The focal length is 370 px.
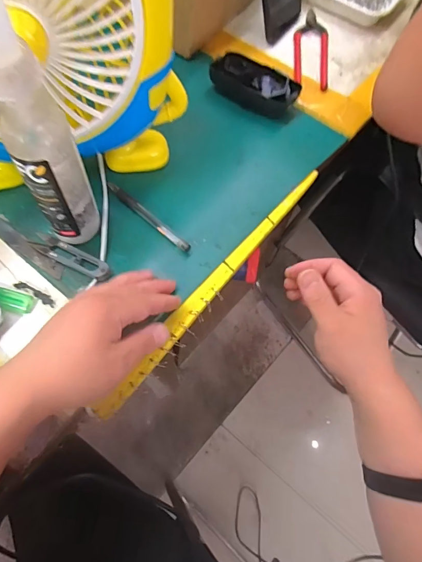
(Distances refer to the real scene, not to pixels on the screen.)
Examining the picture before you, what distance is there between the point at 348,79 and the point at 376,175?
15.3cm

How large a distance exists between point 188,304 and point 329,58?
404mm

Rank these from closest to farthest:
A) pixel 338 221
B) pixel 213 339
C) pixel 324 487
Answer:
pixel 338 221, pixel 324 487, pixel 213 339

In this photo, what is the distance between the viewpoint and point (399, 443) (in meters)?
0.330

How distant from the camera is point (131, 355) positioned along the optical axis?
0.879 feet

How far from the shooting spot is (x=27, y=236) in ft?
1.260

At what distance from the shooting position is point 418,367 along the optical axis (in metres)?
1.136

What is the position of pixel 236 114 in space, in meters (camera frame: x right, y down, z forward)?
(0.026, -0.201, 0.492)

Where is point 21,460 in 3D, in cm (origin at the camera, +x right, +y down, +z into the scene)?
(-16.5, 15.7, 28.3)

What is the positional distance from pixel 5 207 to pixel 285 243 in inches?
25.38

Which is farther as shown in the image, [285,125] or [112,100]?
[285,125]

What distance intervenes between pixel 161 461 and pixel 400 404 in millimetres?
802

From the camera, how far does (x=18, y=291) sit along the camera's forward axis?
35.3 cm

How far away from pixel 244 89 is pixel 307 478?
910 millimetres

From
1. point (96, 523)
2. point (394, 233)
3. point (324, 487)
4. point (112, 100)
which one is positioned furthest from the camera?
point (324, 487)

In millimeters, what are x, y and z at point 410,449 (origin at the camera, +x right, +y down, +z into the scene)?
(171, 149, 324)

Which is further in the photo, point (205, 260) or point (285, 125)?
point (285, 125)

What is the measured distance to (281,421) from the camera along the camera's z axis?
3.319 ft

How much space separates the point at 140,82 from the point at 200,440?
89.0 cm

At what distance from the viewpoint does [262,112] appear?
493 mm

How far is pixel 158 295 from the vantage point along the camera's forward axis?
31.4 cm

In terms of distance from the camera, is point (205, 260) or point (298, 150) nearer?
point (205, 260)

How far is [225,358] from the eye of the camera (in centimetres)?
109.8
